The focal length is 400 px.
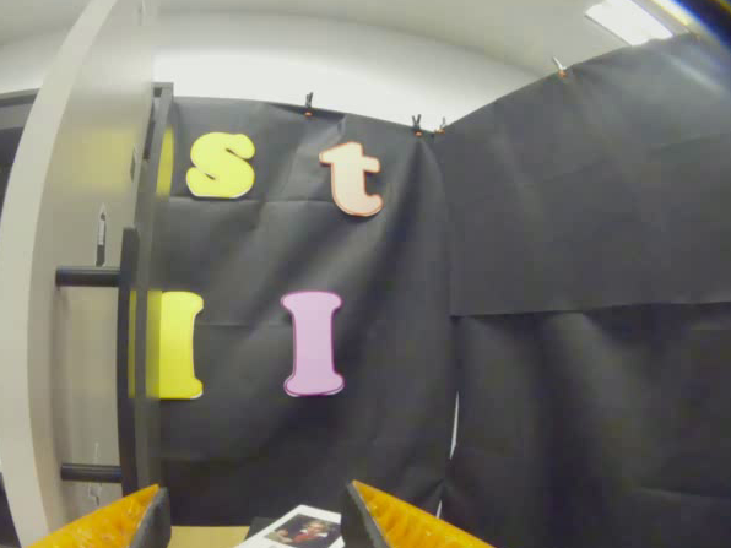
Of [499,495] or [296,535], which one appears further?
[499,495]

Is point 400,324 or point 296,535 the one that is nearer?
point 296,535

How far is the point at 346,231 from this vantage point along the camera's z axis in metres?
0.997

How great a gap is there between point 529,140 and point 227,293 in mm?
856

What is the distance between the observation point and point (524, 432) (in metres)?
0.751

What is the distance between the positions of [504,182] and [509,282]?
0.284 meters

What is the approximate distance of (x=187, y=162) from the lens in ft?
3.021

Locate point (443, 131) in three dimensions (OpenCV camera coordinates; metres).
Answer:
(0.264, -0.497, 1.141)

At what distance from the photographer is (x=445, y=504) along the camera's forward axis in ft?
2.794

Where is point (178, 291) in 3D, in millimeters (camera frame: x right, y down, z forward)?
(-409, 35, 797)

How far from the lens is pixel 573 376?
691 mm

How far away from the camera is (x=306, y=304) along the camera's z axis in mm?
888

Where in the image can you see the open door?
(53, 281)

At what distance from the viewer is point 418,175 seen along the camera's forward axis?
3.684ft

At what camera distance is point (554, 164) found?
82.2 centimetres

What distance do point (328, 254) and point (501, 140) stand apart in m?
0.585

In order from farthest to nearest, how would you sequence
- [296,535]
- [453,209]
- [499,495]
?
1. [453,209]
2. [499,495]
3. [296,535]

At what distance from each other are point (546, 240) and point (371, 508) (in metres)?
0.825
